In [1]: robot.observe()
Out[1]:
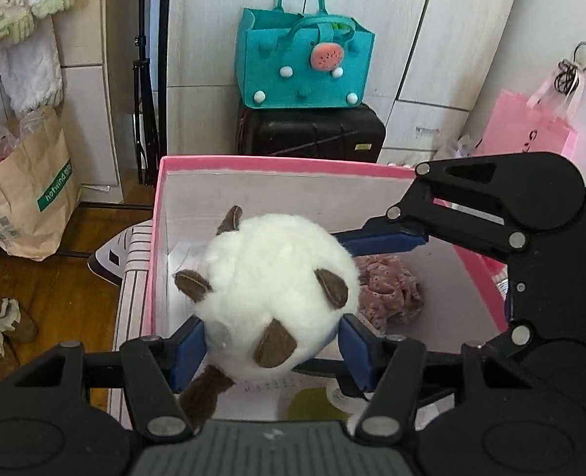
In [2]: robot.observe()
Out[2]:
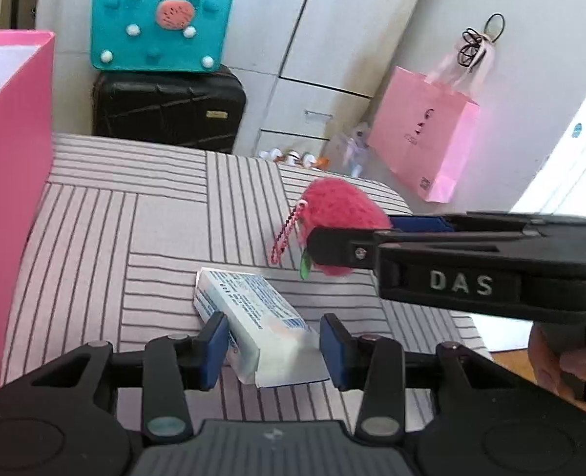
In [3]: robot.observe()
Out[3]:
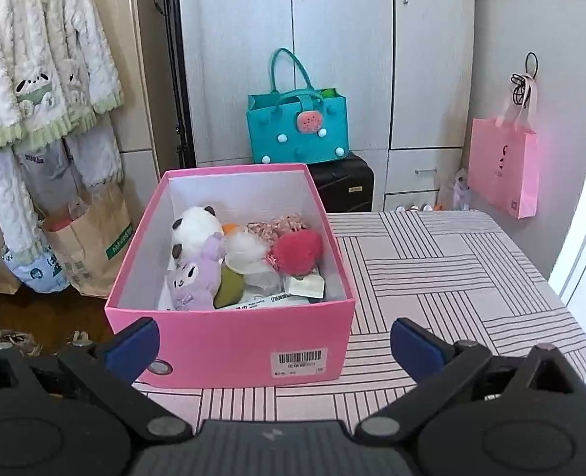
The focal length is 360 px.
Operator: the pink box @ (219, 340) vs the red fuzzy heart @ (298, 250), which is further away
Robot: The red fuzzy heart.
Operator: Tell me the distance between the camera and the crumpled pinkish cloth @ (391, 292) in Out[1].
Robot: ~25.3 centimeters.
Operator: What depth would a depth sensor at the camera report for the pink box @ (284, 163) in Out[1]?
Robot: ~25.3 centimeters.
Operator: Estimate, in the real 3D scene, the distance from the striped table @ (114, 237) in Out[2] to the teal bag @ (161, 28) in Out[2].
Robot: ~61.3 centimeters.
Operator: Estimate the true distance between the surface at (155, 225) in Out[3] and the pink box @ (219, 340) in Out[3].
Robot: ~20.5 centimeters.
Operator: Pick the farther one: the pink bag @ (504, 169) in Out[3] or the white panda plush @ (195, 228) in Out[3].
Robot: The pink bag.
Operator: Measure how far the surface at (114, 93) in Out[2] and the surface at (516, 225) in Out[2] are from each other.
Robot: ~75.3 centimeters.
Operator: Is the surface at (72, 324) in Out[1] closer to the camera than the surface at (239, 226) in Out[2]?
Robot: No.
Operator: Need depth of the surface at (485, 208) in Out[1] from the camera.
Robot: ~14.9 centimeters.
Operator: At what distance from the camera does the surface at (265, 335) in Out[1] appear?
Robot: ~14.2 centimeters.
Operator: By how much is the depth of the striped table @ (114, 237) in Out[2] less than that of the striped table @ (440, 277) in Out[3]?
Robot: 24.9 centimeters.
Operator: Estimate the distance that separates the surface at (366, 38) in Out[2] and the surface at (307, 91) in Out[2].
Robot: ~25.1 centimeters.
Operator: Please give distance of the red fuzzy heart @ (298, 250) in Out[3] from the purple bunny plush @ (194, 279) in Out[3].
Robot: ~11.7 centimeters.
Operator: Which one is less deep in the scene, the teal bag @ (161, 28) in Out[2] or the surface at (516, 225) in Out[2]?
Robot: The surface at (516, 225) in Out[2].
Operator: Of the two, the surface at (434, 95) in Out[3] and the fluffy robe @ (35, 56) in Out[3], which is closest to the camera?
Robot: The fluffy robe @ (35, 56) in Out[3].
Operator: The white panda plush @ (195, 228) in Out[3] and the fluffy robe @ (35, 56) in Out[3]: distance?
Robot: ~73.2 centimeters.
